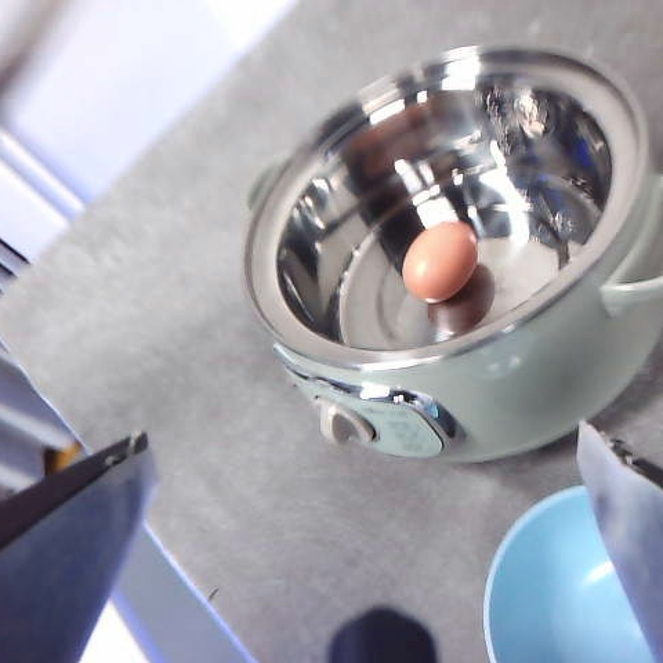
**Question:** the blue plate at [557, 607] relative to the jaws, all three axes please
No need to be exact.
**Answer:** 94 mm right; 173 mm down; 129 mm forward

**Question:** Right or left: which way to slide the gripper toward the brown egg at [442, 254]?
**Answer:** Right

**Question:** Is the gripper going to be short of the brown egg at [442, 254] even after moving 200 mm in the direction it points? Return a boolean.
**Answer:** True

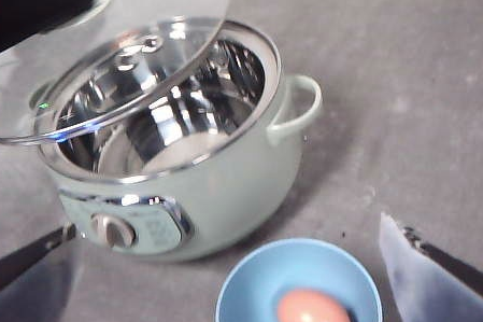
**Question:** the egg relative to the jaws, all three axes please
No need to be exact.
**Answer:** 59 mm right; 180 mm down; 173 mm forward

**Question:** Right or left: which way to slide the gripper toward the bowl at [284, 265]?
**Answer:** Right

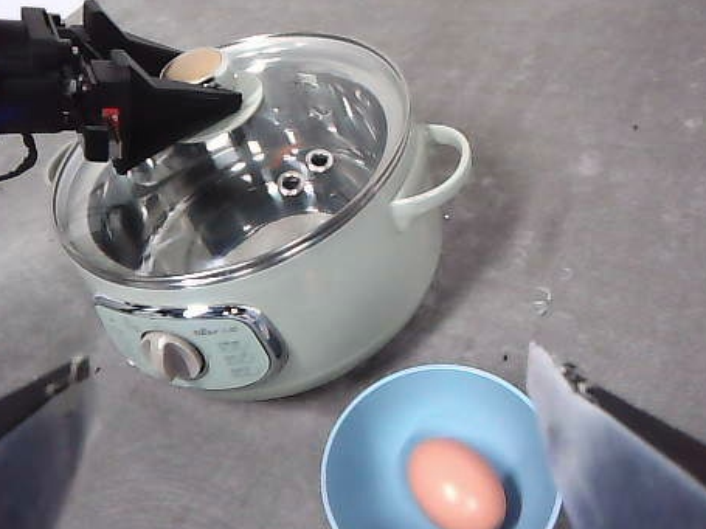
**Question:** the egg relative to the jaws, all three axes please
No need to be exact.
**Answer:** 70 mm right; 172 mm down; 172 mm forward

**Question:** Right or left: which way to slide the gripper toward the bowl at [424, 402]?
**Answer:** Right

